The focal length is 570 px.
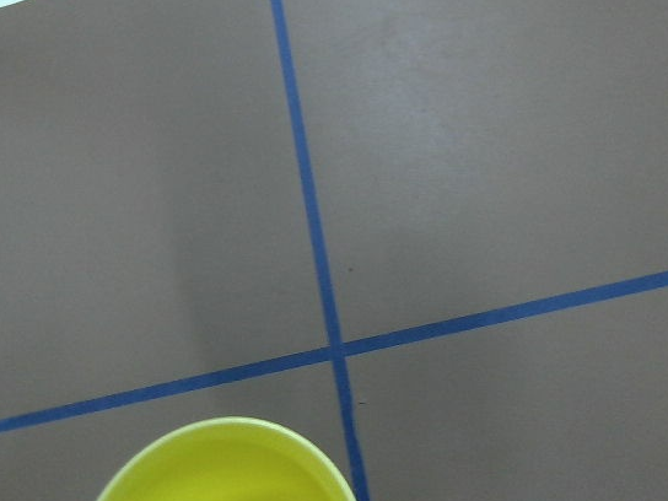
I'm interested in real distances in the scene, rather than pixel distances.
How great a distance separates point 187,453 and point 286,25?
39.2 centimetres

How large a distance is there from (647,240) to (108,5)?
0.499m

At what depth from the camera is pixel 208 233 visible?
0.450 m

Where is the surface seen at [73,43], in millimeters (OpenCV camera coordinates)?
(-245, -194, 519)

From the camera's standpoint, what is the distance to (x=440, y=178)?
431 millimetres

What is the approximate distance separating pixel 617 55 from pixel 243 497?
1.335 ft

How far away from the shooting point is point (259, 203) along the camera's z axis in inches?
17.70

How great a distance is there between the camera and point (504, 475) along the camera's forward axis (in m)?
0.376

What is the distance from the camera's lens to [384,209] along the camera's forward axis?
43.2 cm

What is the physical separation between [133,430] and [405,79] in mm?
345

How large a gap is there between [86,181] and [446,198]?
0.994 feet

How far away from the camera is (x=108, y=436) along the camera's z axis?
1.385 ft

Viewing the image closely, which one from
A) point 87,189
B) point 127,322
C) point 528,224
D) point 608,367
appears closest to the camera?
point 608,367

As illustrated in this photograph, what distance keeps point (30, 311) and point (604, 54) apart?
0.497 metres

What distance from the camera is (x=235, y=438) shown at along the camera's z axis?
0.653 feet

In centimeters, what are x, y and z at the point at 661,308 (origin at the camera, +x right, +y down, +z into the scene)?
(21.7, 3.9, 38.6)

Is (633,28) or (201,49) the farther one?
(201,49)

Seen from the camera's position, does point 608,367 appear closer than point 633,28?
Yes

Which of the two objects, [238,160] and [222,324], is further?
[238,160]

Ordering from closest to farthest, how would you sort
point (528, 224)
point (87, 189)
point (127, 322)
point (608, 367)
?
point (608, 367) → point (528, 224) → point (127, 322) → point (87, 189)

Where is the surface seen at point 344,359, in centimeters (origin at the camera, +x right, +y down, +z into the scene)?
(0.7, 7.8, 41.0)

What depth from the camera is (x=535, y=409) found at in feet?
1.255

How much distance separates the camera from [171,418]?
419mm
